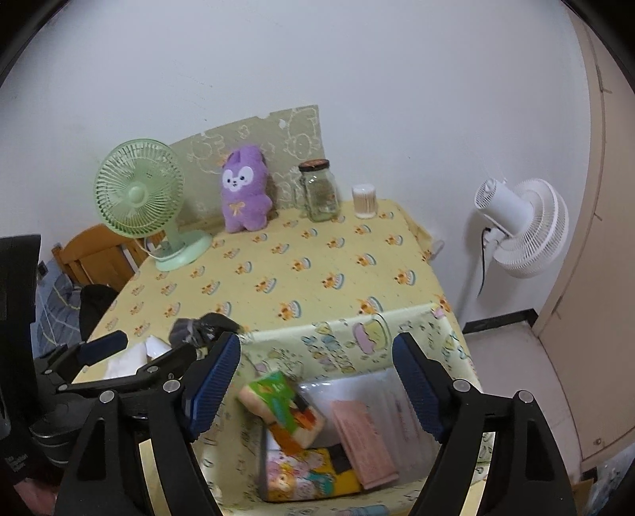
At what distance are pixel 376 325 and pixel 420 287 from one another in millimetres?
185

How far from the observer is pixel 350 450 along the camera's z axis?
16.2 centimetres

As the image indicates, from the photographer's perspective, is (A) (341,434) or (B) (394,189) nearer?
(A) (341,434)

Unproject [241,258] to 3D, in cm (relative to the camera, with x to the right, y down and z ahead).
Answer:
(-15.8, -2.8, 50.1)

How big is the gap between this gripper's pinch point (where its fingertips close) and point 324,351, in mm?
89

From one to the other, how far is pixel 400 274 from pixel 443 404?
334 mm

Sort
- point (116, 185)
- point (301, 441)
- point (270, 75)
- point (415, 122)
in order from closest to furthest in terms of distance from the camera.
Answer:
point (301, 441)
point (116, 185)
point (270, 75)
point (415, 122)

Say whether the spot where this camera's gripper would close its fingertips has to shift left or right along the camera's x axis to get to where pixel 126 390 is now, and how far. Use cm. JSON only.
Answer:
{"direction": "left", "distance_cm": 9.3}

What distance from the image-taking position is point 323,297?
1.208 feet

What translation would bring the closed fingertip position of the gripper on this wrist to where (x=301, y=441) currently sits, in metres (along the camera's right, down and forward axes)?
(-0.012, 0.094, 0.027)

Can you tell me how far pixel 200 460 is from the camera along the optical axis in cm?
11.1

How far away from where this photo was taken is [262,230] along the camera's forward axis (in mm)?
590

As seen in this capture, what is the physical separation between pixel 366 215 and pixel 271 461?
519 millimetres

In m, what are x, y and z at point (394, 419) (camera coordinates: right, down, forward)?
(0.074, 0.139, 0.192)

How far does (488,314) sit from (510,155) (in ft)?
2.491

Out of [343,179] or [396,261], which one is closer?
[396,261]

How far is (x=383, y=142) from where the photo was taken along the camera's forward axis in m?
0.553

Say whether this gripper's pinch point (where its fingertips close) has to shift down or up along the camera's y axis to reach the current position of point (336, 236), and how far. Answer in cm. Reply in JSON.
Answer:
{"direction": "up", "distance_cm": 11.1}

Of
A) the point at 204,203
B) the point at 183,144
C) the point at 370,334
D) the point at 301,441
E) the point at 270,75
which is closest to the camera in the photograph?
the point at 301,441

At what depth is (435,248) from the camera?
71.7 centimetres

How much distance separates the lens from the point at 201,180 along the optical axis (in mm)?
628

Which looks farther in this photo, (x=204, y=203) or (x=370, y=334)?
(x=204, y=203)

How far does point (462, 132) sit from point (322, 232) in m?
0.490

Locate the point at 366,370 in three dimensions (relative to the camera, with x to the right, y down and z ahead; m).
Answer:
(0.051, 0.099, 0.229)

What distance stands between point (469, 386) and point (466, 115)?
0.716 m

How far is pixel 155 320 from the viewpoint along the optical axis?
38.2 cm

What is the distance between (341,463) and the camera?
0.505 feet
